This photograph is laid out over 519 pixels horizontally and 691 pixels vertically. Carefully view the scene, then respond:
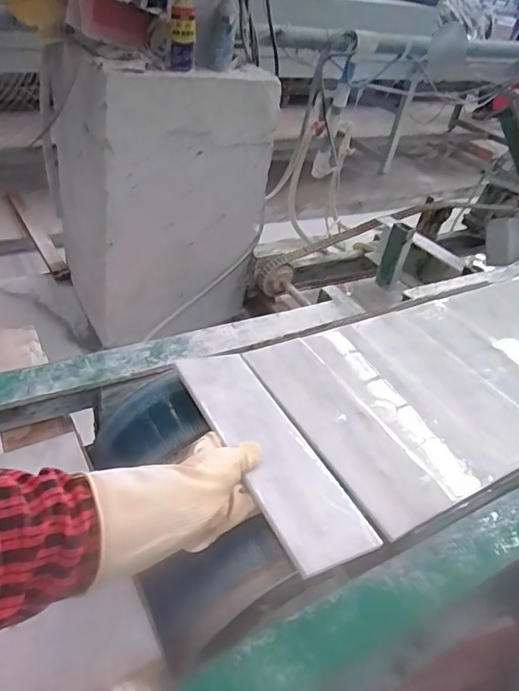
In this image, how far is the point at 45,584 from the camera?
1.129 ft

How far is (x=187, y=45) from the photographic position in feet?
4.136

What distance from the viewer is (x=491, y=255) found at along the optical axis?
4.231 feet

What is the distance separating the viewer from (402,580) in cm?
53.2

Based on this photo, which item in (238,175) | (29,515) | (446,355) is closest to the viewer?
(29,515)

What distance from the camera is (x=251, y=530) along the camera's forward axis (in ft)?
1.710

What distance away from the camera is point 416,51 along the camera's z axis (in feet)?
7.079

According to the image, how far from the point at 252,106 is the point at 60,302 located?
3.441 feet

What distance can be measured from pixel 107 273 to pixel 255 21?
0.960m

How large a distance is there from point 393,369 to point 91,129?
1.105 metres

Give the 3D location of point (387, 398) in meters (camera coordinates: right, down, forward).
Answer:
(0.168, 0.068, 0.685)

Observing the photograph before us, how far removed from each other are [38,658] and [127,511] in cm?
90.8

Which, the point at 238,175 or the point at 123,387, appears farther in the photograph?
the point at 238,175

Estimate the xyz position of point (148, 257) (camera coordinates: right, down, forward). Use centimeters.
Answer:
(-35.7, -28.4, 157.2)

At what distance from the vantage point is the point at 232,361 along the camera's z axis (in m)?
0.695

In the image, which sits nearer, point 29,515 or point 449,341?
point 29,515

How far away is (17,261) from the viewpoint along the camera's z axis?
2189mm

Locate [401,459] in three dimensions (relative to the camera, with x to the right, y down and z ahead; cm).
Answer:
(16.6, 13.2, 61.3)

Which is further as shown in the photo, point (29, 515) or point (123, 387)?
point (123, 387)

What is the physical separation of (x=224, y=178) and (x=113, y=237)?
387 millimetres

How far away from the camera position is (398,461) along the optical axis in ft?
2.005

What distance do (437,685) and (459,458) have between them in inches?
21.17

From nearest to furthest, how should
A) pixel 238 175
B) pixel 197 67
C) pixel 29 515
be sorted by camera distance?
pixel 29 515
pixel 197 67
pixel 238 175
